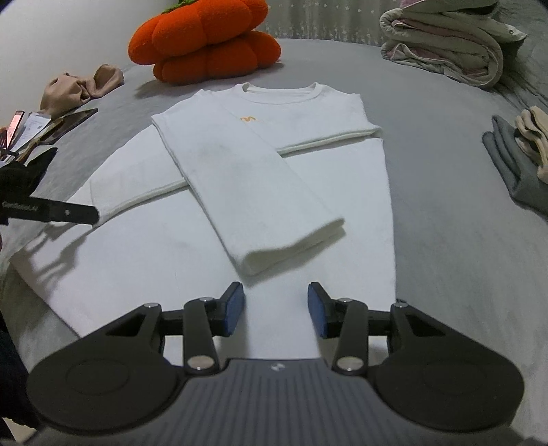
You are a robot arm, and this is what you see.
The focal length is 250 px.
The long-sleeved shirt seen at 274,165: less than 0.1 metres from camera? True or false?
=> False.
Please determine how far apart the cuff seen at 295,247 and the long-sleeved shirt seen at 274,165 are. I need it in m.
=> I get 0.104 metres.
Between the grey bed seen at 445,223 and the orange pumpkin cushion seen at 206,41, which is at greater depth?
=> It's the orange pumpkin cushion.
For this image, determine the depth of the cuff seen at 295,247. I need it in m.
=> 0.171 metres, roughly.
Tell me how far into the scene the surface at 211,407 sits, measured from the camera. I need it in m.
=> Estimated at 0.041 metres.
The surface at 312,189 — depth, in m?
=> It's roughly 0.221 metres from the lens.
the surface at 311,117 vs the surface at 373,256, which is further away
=> The surface at 311,117 is more distant.
